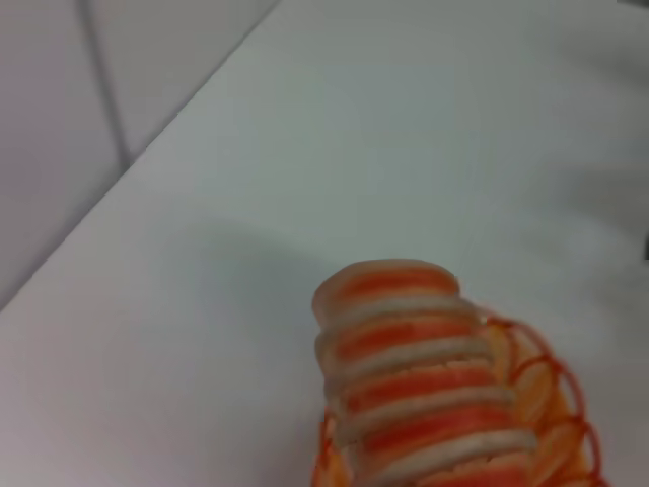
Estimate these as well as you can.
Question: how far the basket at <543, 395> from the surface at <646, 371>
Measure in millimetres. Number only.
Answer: 81

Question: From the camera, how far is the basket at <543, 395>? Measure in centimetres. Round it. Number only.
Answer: 33

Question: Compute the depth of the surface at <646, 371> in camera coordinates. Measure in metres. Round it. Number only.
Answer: 0.37

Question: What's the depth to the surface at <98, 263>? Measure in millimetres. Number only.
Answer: 405

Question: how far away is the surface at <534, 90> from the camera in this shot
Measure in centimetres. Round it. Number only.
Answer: 52

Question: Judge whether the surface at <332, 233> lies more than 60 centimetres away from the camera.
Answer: Nope

